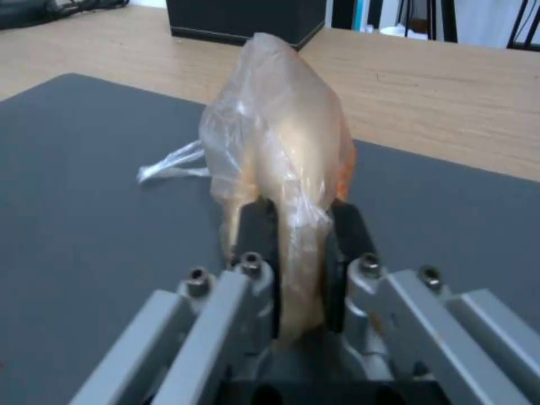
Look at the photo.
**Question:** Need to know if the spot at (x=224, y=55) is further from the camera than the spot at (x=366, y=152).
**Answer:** yep

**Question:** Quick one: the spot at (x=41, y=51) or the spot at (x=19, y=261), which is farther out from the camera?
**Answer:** The spot at (x=41, y=51).

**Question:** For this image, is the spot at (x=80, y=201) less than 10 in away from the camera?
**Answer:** yep

